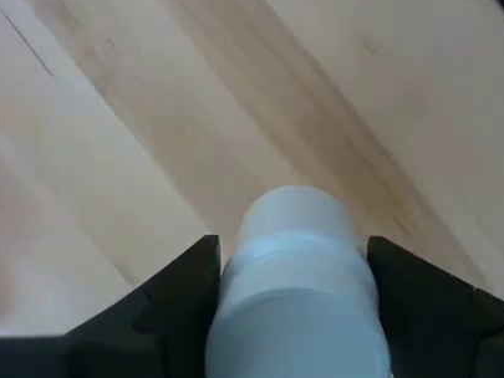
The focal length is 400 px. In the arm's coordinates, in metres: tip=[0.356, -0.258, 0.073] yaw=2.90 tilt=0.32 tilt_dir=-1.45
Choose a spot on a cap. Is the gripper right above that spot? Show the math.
Cap: pixel (294, 328)
Going straight down, the gripper lands at: (294, 254)
Offset right in the picture: about 0.002 m
Offset up in the picture: about -0.007 m
Picture right, in the arm's axes = (cos(yaw), sin(yaw)) = (cos(2.90), sin(2.90)) = (-0.971, 0.239)
Picture up, in the arm's axes = (-sin(yaw), cos(yaw)) = (-0.239, -0.971)
Move = offset right * picture right + offset up * picture up = 0.002 * (-0.971, 0.239) + (-0.007) * (-0.239, -0.971) = (0.000, 0.007) m
New position = tip + move = (0.356, -0.258) + (0.000, 0.007) = (0.356, -0.251) m
Distance to move = sqrt(0.000^2 + 0.007^2) = 0.007 m
Lined up (within 0.02 m)? 0.007 < 0.02, so yes
